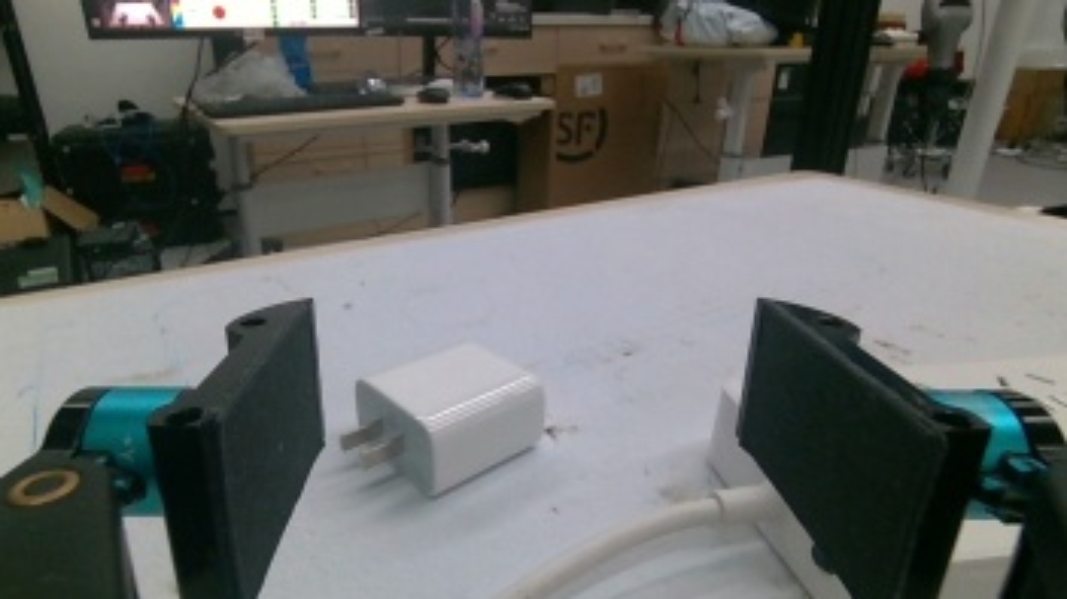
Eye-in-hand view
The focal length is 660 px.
Q1. How far does the small white charger block at (x=454, y=405) extend at its longest? Roughly is fine.
A1. 6 cm

Q2. How far back from the lens is the small white charger block at (x=454, y=405)? Roughly is fine.
A2. 21 cm

